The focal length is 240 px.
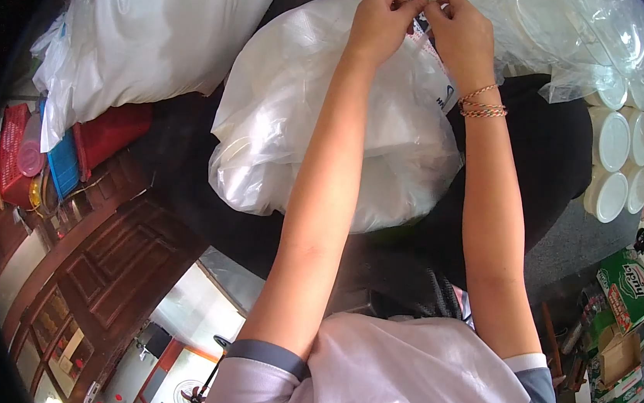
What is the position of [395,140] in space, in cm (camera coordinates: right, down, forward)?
(8.6, -7.4, 26.8)

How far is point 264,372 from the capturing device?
15.2 cm

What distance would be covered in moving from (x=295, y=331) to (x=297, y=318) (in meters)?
0.014

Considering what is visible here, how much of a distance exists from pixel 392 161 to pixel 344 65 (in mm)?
183

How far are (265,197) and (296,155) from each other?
3.80 inches

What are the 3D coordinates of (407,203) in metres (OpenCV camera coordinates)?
(0.143, 0.003, 0.382)

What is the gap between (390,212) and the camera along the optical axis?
39.1 centimetres

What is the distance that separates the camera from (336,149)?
0.237m

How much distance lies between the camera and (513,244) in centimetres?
18.5

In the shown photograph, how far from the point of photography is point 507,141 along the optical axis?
7.11 inches

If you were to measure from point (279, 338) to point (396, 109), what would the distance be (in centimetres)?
27.8

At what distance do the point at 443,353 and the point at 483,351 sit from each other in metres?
0.042

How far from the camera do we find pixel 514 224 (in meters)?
0.185

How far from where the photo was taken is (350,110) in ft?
0.746

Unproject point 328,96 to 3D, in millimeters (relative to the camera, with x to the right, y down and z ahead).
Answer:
(5, -110, 234)

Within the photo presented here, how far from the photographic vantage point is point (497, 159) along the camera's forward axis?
0.184m

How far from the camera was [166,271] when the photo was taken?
747 mm
